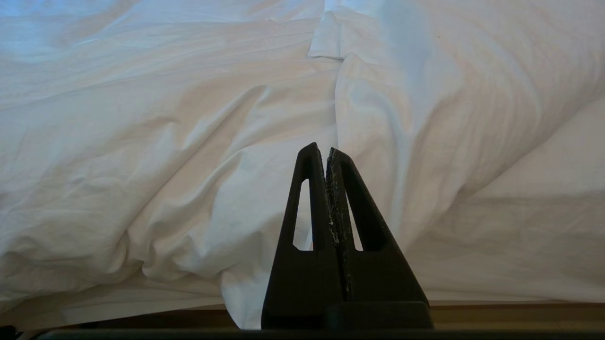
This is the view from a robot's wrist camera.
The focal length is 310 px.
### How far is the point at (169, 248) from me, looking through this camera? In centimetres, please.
About 30.7 centimetres.

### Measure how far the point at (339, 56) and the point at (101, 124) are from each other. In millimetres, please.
It's about 284 millimetres.

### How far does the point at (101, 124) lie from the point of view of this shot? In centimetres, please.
Maybe 29.3 centimetres.

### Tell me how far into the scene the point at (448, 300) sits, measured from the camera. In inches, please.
Close to 17.8 inches.

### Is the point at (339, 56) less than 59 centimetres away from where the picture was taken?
Yes.

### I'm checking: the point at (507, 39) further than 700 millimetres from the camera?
No.

